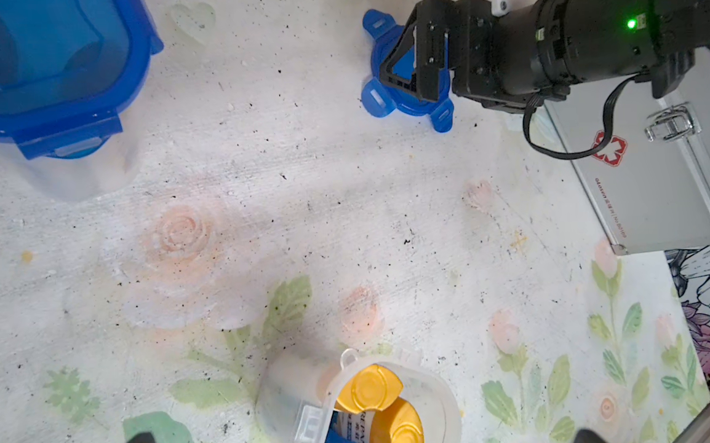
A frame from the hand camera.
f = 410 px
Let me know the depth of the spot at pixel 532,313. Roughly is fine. Estimated at 43 cm.
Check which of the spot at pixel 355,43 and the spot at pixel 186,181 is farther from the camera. I think the spot at pixel 355,43.
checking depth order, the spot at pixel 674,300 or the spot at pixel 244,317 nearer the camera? The spot at pixel 244,317 sits closer.
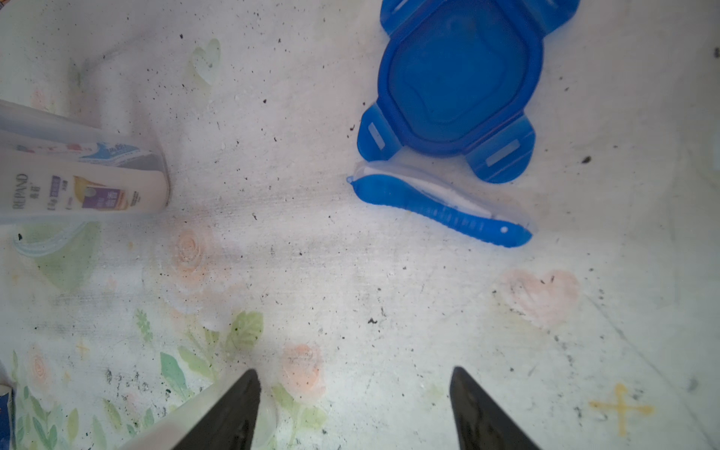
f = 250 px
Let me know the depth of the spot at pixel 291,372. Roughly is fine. Estimated at 21 cm.
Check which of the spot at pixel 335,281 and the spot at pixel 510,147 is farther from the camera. I think the spot at pixel 335,281.
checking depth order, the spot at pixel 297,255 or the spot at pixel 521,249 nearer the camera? The spot at pixel 521,249 sits closer.
